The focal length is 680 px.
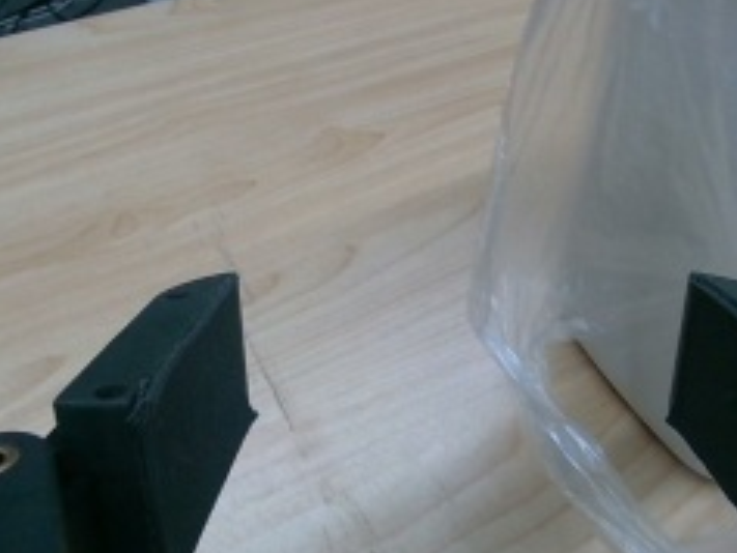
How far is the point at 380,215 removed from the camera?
0.290m

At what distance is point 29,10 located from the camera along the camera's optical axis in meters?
1.778

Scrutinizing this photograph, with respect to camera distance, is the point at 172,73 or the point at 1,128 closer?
the point at 1,128

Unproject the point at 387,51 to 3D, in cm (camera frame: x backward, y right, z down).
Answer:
(-38.0, 1.1, -12.4)

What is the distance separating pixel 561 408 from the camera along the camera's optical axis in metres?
0.222

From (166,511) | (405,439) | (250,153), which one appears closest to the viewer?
(166,511)

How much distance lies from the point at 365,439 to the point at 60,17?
6.074 feet

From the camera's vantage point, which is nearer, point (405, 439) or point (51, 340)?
point (405, 439)

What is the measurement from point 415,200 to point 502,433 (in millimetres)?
117

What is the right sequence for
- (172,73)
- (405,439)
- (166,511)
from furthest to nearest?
(172,73) → (405,439) → (166,511)

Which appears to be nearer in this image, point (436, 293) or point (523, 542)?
point (523, 542)

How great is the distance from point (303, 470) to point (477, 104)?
0.698 ft

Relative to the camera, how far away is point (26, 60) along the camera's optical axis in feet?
1.249

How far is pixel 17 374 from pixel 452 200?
181mm

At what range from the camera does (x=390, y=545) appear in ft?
0.636

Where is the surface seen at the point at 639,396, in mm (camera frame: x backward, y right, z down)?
(-214, 89, 39)

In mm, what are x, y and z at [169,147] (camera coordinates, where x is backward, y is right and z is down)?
(-325, -92, -60)

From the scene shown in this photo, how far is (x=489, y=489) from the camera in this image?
20.4 cm

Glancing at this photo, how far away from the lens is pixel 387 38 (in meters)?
0.388

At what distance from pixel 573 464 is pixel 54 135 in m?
0.280

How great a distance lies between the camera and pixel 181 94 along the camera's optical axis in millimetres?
355

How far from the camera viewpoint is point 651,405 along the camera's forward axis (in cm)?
20.9

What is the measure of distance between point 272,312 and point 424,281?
60 millimetres
